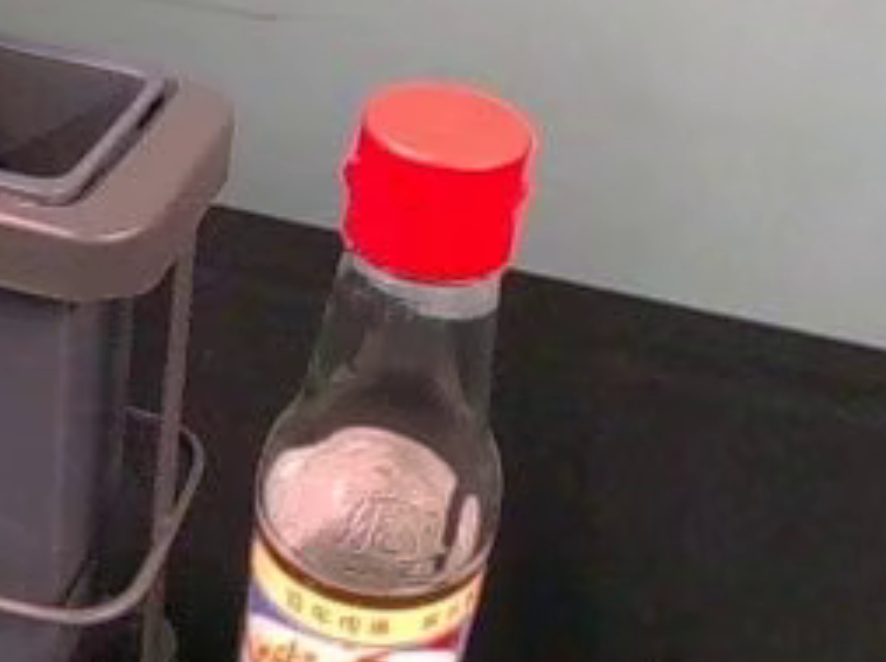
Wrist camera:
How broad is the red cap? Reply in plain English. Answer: The real-world width of the red cap is close to 1.1 inches.
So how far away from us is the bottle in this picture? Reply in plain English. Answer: The bottle lies at roughly 9.6 inches from the camera.
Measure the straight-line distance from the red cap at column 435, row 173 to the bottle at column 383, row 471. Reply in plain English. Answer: Going straight from the red cap at column 435, row 173 to the bottle at column 383, row 471 covers 2.3 inches.
